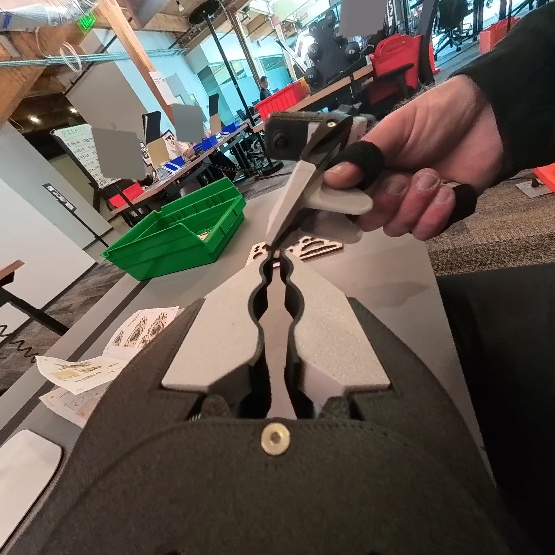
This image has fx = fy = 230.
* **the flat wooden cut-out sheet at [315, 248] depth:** 13.6 inches
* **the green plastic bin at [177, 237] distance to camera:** 17.2 inches
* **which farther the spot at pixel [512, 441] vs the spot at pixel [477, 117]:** the spot at pixel [477, 117]
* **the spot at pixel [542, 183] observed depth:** 44.9 inches
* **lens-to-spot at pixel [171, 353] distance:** 2.8 inches
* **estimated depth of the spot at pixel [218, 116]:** 126.4 inches
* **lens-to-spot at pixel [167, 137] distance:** 116.1 inches
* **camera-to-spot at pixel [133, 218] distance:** 109.7 inches
